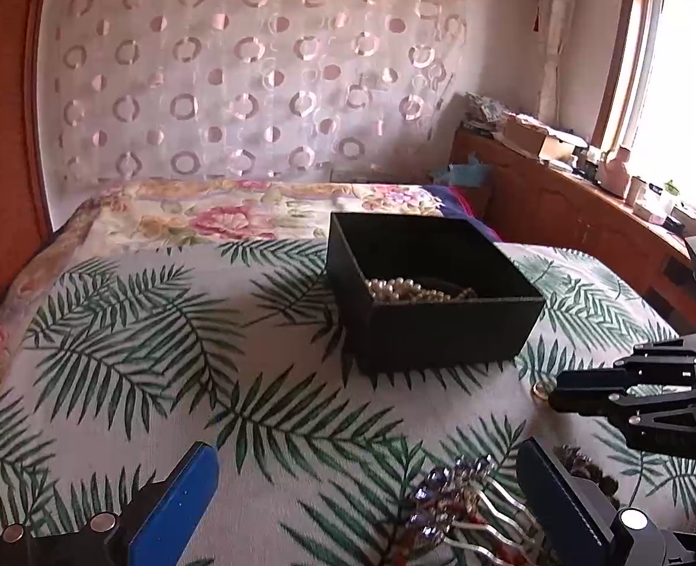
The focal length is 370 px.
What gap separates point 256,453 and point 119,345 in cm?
13.6

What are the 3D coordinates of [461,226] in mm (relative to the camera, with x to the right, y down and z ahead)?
(103, -53, 327)

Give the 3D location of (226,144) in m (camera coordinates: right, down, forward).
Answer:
(-0.669, -0.781, 1.876)

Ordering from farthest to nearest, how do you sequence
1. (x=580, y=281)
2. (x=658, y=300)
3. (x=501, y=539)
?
1. (x=658, y=300)
2. (x=580, y=281)
3. (x=501, y=539)

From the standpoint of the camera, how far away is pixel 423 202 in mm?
1421

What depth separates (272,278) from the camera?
31.5 centimetres

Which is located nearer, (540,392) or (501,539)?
(501,539)

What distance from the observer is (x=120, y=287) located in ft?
0.928

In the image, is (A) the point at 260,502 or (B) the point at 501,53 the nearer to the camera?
(A) the point at 260,502

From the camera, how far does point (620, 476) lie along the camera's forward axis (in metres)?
0.171

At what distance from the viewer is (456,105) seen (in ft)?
6.811

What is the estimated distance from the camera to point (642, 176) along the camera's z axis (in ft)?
4.198

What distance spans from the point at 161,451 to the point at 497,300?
0.217m

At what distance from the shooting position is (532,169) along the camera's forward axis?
1603mm

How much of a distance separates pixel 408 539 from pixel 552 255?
1.419 feet

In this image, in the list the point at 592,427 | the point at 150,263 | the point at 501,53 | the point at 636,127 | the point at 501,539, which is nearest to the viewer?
the point at 501,539

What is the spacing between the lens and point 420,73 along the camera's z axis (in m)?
1.899

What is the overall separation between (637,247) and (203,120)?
2.104 meters

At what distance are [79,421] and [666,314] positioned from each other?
5.018 feet

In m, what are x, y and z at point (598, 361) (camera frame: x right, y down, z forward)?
(0.224, 0.062, 0.271)

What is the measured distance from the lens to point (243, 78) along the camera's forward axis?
1705mm

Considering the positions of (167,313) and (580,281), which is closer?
(167,313)

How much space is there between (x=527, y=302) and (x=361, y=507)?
0.546 ft
